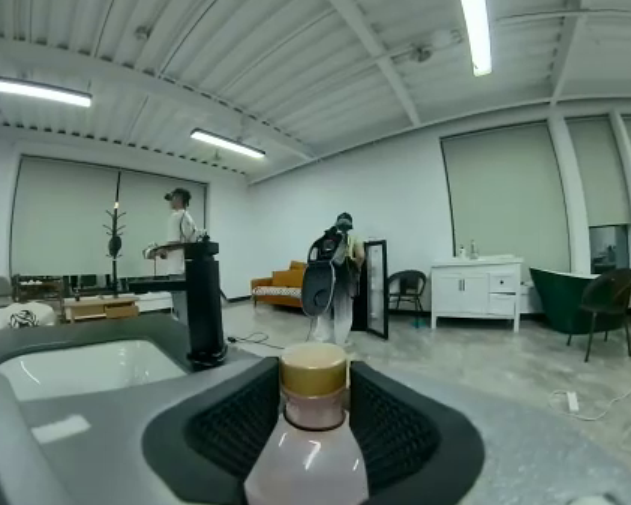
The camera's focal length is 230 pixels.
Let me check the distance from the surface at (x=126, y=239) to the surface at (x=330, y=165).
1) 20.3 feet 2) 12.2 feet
2

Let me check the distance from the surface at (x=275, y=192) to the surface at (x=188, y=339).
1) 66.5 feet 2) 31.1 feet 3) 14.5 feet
3

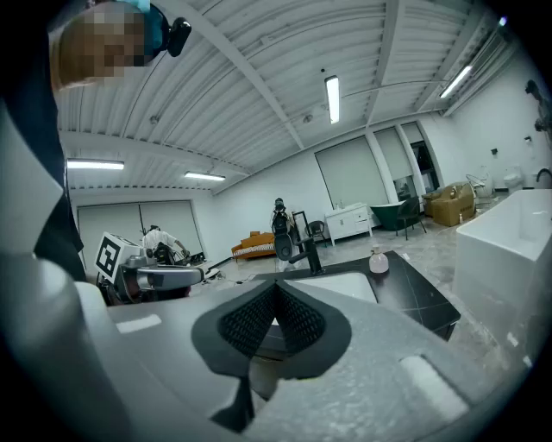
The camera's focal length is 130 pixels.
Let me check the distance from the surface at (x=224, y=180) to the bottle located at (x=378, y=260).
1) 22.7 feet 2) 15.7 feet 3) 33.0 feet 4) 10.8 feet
2

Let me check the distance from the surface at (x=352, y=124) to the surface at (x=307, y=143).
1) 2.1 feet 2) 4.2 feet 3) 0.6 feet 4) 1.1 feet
2

